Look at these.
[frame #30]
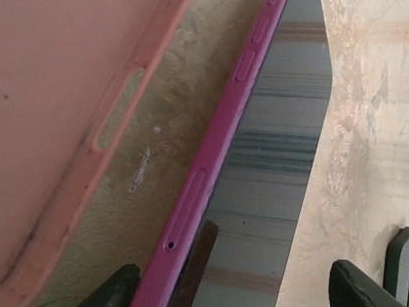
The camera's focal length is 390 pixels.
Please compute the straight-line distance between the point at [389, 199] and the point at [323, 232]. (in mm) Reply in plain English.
From the point at [389, 199] to the point at [323, 232] it is 150 mm.
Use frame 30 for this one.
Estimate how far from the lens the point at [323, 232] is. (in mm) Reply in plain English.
Looking through the camera, the point at [323, 232] is about 213 mm away.
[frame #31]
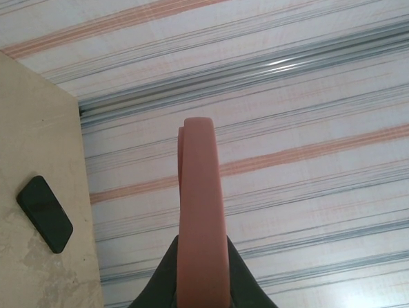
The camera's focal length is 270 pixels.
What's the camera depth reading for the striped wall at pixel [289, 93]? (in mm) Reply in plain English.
In this image, the depth of the striped wall at pixel [289, 93] is roughly 755 mm.
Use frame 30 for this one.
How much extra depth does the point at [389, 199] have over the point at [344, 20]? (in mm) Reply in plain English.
Depth-wise, the point at [389, 199] exceeds the point at [344, 20] by 123 mm.
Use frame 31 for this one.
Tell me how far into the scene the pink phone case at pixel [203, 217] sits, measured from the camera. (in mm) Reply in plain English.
Judging by eye, the pink phone case at pixel [203, 217] is 75 mm from the camera.
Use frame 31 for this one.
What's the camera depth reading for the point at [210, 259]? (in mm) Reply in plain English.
The distance from the camera to the point at [210, 259] comes out to 68 mm.
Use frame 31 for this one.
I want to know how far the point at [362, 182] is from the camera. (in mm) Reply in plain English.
Seen from the camera, the point at [362, 182] lies at a depth of 704 mm.
